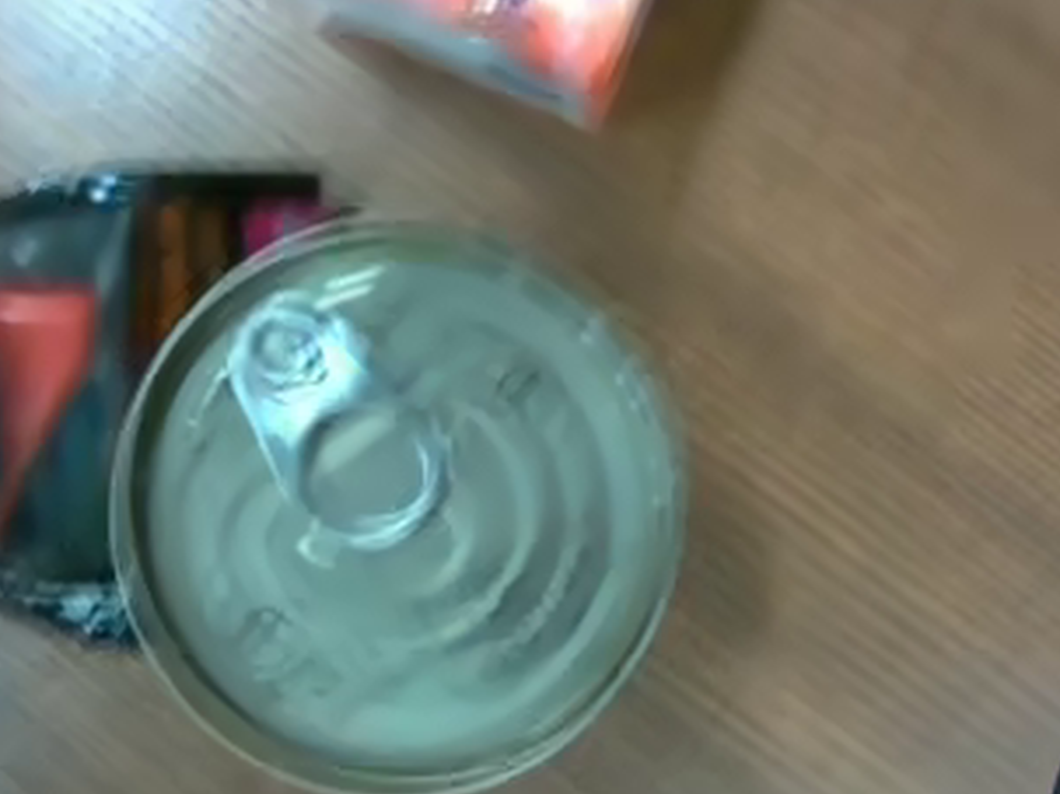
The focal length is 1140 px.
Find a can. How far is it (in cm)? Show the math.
Location: (404, 463)
Endpoints: (225, 739), (565, 286)
Apparent span = √((565 − 225)² + (739 − 286)²) = 566 px
True span ≈ 7.7 cm
Depth = focal length × true span / apparent span = 1140 × 7.7 / 566 = 15.5 cm
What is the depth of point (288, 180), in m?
0.182
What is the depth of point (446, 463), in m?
0.151
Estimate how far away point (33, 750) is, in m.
0.188
